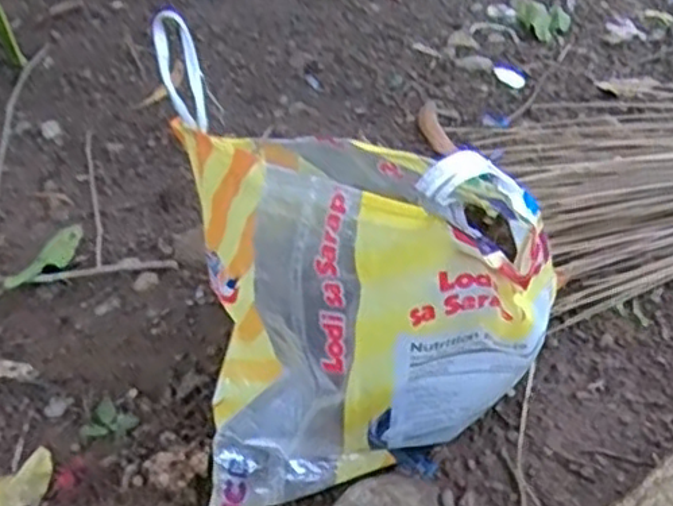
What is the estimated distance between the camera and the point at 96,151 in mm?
1092

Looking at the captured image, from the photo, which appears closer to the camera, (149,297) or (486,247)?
(486,247)

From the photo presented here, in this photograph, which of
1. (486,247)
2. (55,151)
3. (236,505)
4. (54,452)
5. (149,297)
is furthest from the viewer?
(55,151)

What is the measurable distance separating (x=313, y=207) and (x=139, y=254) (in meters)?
0.422

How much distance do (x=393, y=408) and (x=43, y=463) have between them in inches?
13.72

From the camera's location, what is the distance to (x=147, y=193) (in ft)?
3.354

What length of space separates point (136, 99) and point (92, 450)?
1.865ft

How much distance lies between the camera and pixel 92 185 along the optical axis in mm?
1047

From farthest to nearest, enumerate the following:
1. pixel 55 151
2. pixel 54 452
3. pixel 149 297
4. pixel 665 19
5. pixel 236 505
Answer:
pixel 665 19 > pixel 55 151 > pixel 149 297 > pixel 54 452 > pixel 236 505

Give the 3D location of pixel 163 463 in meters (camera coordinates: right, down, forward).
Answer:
(-0.152, 0.185, 0.729)

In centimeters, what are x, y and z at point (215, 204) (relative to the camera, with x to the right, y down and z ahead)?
(-10.1, -4.0, 68.8)

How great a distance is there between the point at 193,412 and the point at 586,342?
38.1 centimetres

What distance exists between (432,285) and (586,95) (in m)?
0.644

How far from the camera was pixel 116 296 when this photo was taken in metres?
0.912

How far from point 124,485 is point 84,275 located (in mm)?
289

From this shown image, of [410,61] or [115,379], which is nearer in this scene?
[115,379]

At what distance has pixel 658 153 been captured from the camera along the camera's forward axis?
0.949m

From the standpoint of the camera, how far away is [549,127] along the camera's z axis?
1.016 meters

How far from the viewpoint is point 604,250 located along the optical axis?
0.862 metres

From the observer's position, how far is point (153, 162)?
3.480 ft

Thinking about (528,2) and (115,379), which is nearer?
(115,379)

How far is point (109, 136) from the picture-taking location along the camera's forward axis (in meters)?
1.115

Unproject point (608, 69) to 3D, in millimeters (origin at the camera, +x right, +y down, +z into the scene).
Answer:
(375, -253, 1136)
